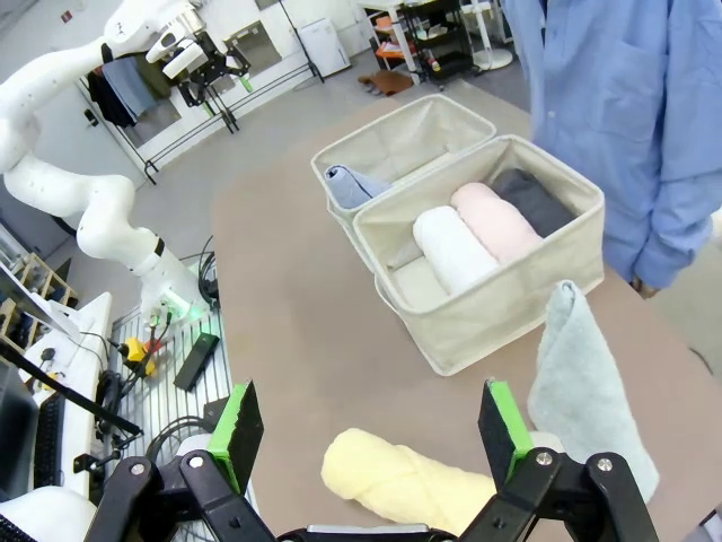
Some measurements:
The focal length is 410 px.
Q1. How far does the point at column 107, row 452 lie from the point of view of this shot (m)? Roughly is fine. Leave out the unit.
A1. 0.82

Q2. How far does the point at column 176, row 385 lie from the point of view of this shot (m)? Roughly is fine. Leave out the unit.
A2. 0.87

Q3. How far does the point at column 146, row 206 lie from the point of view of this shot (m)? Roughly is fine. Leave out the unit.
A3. 3.71

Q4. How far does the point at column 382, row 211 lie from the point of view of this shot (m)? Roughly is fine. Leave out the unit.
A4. 0.58

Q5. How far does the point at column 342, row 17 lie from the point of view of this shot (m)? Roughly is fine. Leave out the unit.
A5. 3.80

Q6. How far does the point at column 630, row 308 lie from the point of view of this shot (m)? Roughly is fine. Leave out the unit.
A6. 0.47

